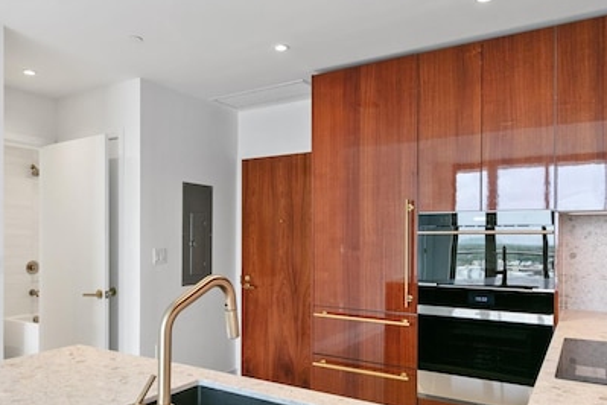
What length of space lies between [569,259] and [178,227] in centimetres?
256

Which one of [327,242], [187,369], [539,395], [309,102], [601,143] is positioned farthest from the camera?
[309,102]

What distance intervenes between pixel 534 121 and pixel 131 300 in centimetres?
271

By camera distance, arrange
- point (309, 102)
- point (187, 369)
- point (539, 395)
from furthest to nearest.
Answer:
point (309, 102), point (187, 369), point (539, 395)

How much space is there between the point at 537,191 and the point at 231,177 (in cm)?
251

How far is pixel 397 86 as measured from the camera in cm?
281

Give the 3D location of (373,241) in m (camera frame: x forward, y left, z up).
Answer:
(2.79, -0.40, -0.23)

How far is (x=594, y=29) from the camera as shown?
2378 mm

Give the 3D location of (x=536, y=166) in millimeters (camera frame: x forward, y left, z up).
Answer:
(2437, -1150, 171)

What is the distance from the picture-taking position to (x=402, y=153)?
2.75 m

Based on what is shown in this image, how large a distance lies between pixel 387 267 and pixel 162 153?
1.85 m

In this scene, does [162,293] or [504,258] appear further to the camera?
[162,293]

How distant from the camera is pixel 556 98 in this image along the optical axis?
241 centimetres

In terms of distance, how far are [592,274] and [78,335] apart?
327 cm

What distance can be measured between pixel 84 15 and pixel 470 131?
2063 millimetres

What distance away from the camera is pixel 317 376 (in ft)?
9.44

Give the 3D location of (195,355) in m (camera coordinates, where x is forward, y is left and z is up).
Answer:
(3.69, 0.87, -1.23)

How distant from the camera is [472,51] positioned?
8.63 feet

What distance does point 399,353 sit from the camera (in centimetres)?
265

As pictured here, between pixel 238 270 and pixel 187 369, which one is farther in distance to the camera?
pixel 238 270

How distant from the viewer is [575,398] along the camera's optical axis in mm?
1174

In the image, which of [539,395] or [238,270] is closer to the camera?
[539,395]

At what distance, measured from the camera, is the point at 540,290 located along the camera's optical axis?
7.68 ft
